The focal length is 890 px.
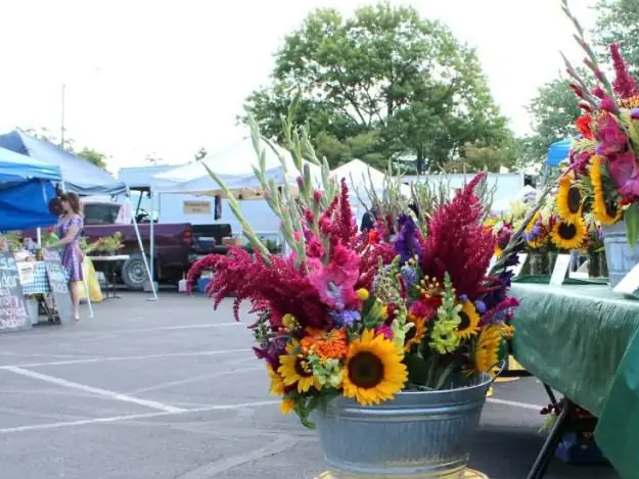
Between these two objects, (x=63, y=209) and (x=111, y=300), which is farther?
(x=111, y=300)

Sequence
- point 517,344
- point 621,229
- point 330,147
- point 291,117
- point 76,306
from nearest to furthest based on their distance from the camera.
point 291,117, point 621,229, point 517,344, point 76,306, point 330,147

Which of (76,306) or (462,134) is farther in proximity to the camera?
(462,134)

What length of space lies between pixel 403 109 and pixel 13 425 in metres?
40.4

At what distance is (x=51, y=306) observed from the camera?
12.6 meters

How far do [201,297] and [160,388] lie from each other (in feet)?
35.0

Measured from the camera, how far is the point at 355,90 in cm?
4650

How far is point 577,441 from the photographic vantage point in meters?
4.47

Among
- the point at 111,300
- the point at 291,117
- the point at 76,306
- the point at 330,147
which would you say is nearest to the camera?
the point at 291,117

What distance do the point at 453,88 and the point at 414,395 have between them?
148 ft

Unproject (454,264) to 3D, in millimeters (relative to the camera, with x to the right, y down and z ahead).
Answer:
(367, 67, 2414)

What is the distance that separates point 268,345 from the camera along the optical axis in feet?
8.10

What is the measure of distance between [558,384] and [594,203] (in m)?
0.59

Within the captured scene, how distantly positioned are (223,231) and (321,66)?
27.9 metres

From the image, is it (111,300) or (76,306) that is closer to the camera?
(76,306)

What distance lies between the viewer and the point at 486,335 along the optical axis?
250 centimetres

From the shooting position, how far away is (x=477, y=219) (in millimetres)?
2476

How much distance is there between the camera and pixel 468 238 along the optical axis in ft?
7.90

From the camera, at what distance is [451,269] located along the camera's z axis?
242cm

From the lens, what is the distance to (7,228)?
48.8 ft

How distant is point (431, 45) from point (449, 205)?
4552 cm

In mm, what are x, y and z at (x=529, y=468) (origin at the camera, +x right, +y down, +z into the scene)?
(1065, 1166, 4484)

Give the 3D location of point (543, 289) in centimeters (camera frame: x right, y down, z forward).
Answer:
(84, 19, 331)
